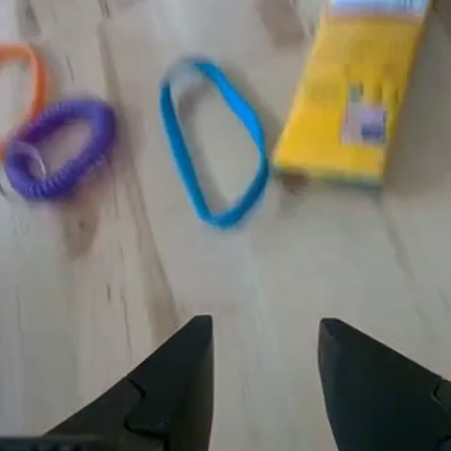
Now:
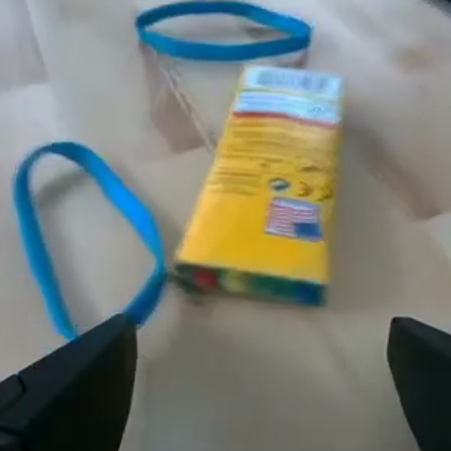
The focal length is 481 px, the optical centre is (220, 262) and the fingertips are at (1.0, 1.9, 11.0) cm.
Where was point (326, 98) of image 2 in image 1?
out of view
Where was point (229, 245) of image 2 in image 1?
[311, 148]
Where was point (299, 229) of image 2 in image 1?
[367, 132]
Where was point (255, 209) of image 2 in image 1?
[334, 114]
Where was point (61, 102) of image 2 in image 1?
[187, 7]
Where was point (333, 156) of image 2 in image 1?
[411, 51]
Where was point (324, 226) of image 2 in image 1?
[390, 125]
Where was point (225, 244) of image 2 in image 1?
[308, 148]
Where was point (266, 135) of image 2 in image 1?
[353, 35]
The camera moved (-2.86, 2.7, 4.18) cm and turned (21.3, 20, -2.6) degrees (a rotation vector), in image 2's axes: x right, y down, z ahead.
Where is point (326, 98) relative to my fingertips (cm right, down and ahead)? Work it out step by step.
Same point in image 1: out of view, so can't triangulate
Depth by eye ≈ 15.9 cm
Right of the camera = (x - centre x) · depth / focal length = (326 - 220) · 15.9 / 481 = 3.5 cm
Down from the camera = (y - centre y) · depth / focal length = (98 - 262) · 15.9 / 481 = -5.4 cm
Offset = (right, down, depth) - fingertips = (3.5, -5.4, 15.9) - (1.0, 1.9, 11.0) = (2.5, -7.3, 4.9) cm
Between the fingers? no
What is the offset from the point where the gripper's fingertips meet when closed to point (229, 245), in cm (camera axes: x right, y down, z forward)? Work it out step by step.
Same point in image 1: (311, 148)
Lens distortion: small
With the camera's turn undone = (311, 148) rotated by (-21.3, -20, 2.6) degrees = (140, 331)
Parallax in x = 140 - 229 = -89 px
Pixels from centre = 140 - 220 = -80 px
Depth = (focal length · move right - pixels from centre · move ahead) / parallax = (481 · (-2.86) - (-80) · 4.18) / (-89) = (-1375.66 - (-334.4)) / (-89) = -1041.26 / (-89) = 11.7 cm
Right of the camera = (x - centre x) · depth / focal length = (229 - 220) · 11.7 / 481 = 0.2 cm
Down from the camera = (y - centre y) · depth / focal length = (245 - 262) · 11.7 / 481 = -0.4 cm
Offset = (right, down, depth) - fingertips = (0.2, -0.4, 11.7) - (1.0, 1.9, 11.0) = (-0.8, -2.3, 0.7) cm
Between the fingers? no
